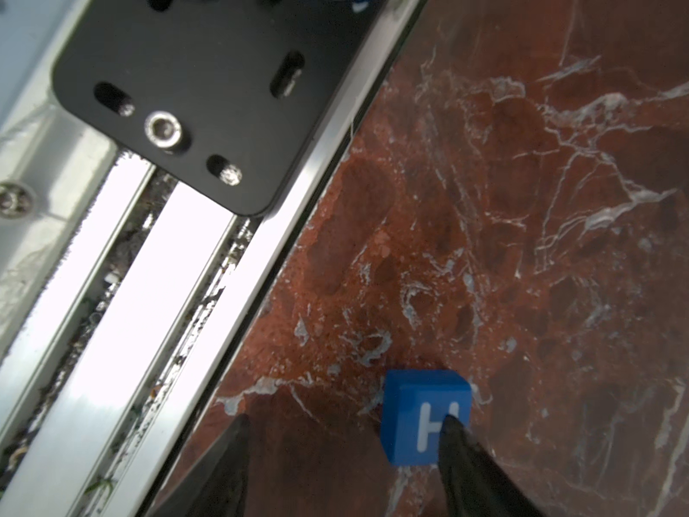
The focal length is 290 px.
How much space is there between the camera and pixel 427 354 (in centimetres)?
12.5

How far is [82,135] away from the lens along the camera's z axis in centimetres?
9.1

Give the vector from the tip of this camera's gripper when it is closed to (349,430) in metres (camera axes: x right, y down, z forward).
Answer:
(0.004, 0.015, 0.026)

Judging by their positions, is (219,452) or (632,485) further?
(632,485)

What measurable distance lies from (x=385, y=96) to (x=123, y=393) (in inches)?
5.50

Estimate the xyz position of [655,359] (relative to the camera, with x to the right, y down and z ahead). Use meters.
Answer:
(0.158, 0.048, 0.149)

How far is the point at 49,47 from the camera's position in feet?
0.289

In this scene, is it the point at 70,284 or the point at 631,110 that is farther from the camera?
the point at 631,110

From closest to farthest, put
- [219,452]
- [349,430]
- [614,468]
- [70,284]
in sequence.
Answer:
[219,452] < [70,284] < [349,430] < [614,468]

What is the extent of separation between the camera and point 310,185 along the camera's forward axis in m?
0.109

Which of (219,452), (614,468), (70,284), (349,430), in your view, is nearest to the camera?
(219,452)

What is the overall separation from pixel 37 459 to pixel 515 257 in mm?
195

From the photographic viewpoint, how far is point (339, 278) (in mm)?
115

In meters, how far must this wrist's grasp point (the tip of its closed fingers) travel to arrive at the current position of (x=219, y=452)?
0.036

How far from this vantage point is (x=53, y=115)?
3.50 inches

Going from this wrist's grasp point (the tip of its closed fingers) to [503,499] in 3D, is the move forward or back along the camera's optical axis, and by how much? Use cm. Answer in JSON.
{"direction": "back", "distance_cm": 3.3}

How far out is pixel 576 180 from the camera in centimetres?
13.3

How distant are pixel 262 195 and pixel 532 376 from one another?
0.140 meters

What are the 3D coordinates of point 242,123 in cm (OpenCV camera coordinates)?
(-3.2, -4.0, 9.3)

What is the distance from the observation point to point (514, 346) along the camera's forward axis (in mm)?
133

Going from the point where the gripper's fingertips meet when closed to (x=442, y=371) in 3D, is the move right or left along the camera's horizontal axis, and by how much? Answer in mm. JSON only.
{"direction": "right", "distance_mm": 44}

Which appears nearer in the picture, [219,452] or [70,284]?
[219,452]

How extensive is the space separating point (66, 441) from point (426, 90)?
17.8cm

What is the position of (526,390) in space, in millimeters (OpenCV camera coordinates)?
(84, 57, 136)

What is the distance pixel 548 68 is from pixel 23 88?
190mm

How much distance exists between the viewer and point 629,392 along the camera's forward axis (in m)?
0.148
